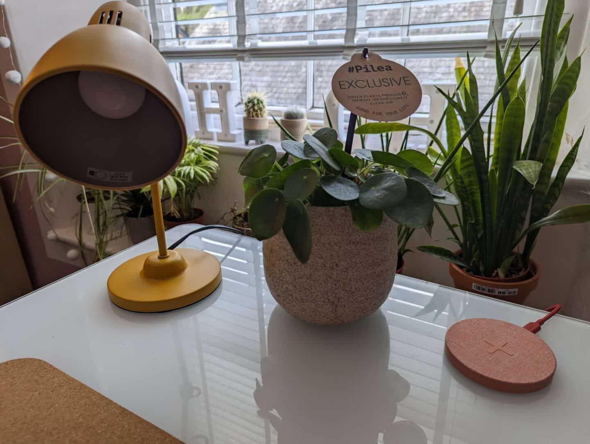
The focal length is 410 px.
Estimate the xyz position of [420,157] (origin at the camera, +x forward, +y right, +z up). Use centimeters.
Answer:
(54, 17, 8)

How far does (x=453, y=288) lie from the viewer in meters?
0.72

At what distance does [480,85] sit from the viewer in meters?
1.22

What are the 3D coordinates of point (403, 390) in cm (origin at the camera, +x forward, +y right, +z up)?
(49, 13, -20)

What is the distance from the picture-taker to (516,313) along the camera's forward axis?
0.64m

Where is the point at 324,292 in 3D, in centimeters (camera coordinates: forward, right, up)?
(54, 4, -9)

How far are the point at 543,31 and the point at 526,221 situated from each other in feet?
1.46

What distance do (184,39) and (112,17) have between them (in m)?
1.09

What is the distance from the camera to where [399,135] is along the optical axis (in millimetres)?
1191

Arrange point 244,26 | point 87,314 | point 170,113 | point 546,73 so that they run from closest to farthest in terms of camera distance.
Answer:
1. point 170,113
2. point 87,314
3. point 546,73
4. point 244,26

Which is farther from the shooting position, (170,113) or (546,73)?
(546,73)

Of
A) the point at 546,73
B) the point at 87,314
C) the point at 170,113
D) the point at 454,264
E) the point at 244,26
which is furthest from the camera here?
the point at 244,26

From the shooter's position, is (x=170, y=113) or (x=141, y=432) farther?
(x=170, y=113)

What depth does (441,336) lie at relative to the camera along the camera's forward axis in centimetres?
60

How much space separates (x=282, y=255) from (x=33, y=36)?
1448 mm

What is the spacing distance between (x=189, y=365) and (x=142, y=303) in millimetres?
156

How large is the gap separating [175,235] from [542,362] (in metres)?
0.73

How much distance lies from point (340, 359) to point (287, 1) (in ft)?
4.13

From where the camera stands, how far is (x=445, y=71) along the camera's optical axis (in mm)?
1266

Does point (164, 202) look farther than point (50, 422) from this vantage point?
Yes

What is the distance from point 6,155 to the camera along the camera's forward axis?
59.6 inches

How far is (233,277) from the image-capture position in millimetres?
762

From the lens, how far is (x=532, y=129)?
83cm
